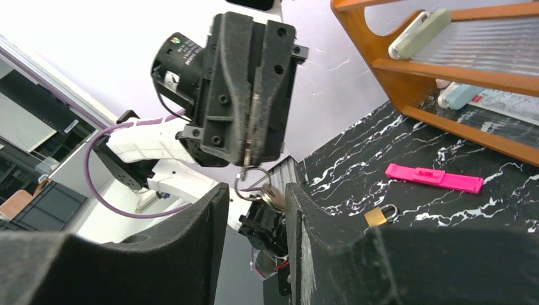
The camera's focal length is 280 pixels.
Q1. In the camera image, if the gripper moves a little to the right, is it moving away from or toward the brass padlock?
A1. Toward.

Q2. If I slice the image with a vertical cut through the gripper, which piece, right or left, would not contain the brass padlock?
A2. Left.

